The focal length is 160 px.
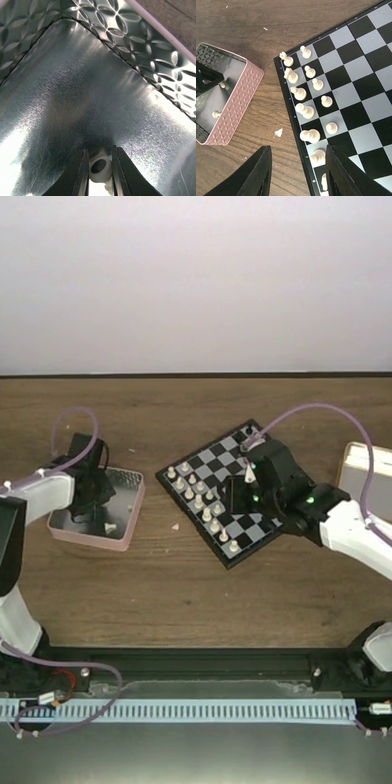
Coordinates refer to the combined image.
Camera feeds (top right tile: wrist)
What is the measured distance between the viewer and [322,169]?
21.5 centimetres

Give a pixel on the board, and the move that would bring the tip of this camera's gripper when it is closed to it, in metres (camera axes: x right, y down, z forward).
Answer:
(378, 102), offset (0.109, -0.029, 0.114)

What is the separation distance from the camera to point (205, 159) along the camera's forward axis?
12.90 inches

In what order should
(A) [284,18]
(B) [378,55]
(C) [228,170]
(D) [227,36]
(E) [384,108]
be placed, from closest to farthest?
(E) [384,108] < (B) [378,55] < (C) [228,170] < (A) [284,18] < (D) [227,36]

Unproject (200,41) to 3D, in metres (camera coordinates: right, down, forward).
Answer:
(-0.268, -0.164, 0.456)

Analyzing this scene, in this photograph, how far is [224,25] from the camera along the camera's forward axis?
1.402 ft

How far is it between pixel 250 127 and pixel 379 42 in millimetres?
261

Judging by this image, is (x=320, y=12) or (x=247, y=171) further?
(x=320, y=12)

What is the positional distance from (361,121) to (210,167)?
0.297 m

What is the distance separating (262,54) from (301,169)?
238mm

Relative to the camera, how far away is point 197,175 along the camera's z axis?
0.324 m

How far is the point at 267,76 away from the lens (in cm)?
32.0

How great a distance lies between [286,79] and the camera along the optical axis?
27.9 centimetres

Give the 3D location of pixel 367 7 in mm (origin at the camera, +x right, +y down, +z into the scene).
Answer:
(118, -145, 253)

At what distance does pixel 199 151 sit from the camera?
34.1 centimetres

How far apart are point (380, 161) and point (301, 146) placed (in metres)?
0.105

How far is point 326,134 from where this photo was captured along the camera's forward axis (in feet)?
0.739

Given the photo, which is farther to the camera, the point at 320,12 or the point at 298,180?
the point at 320,12
